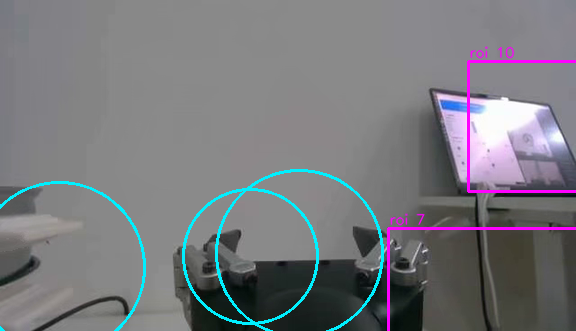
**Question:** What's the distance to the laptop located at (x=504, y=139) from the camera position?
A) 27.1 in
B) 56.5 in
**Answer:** A

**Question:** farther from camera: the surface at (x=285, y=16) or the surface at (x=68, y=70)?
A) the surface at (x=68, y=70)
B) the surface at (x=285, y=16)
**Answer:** B

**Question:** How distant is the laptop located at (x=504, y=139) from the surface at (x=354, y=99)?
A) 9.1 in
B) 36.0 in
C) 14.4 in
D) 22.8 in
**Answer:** C

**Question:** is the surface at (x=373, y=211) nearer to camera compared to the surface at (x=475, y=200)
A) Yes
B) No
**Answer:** B

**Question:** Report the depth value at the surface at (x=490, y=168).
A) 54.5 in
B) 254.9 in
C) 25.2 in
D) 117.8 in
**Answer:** C

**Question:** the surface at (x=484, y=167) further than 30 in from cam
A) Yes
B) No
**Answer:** B

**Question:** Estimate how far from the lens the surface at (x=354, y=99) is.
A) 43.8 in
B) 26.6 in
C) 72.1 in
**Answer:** B

